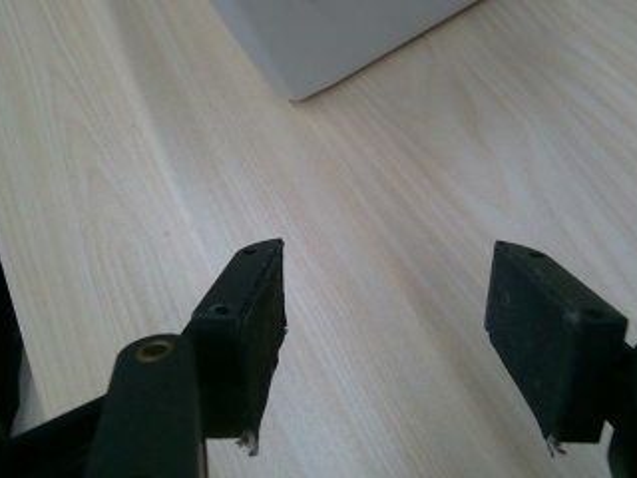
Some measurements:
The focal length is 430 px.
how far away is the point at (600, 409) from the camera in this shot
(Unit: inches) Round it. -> 3
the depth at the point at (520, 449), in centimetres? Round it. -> 16
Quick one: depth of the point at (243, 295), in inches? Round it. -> 3
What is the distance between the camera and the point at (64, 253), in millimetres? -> 241
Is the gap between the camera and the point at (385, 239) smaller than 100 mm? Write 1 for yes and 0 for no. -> 0
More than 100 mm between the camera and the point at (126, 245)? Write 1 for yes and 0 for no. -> 1
